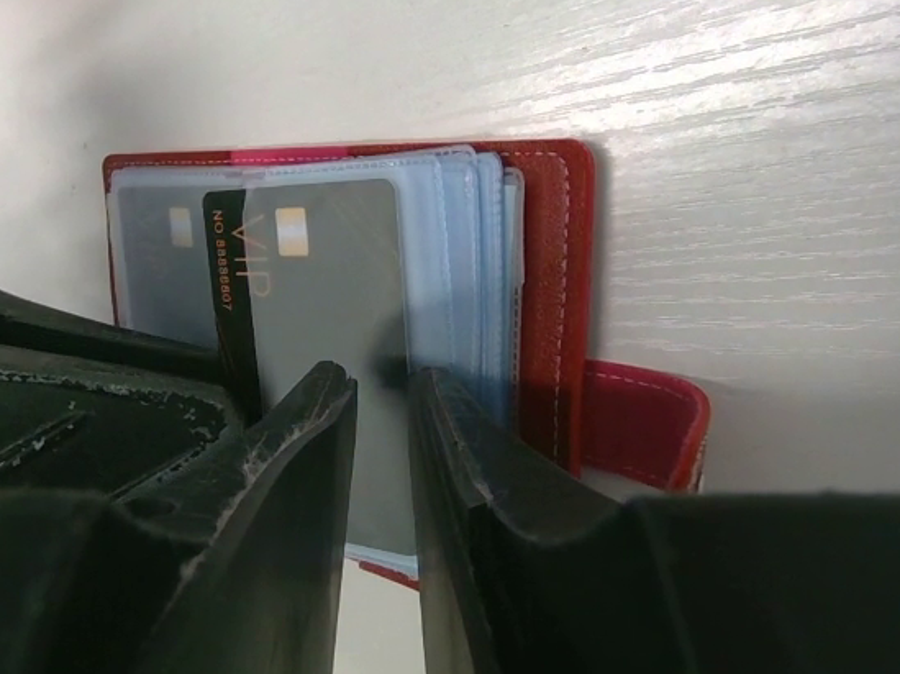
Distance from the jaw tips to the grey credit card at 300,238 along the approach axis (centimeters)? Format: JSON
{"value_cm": 3.2}
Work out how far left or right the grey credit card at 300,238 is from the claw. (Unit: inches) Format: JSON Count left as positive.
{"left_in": 0.7}
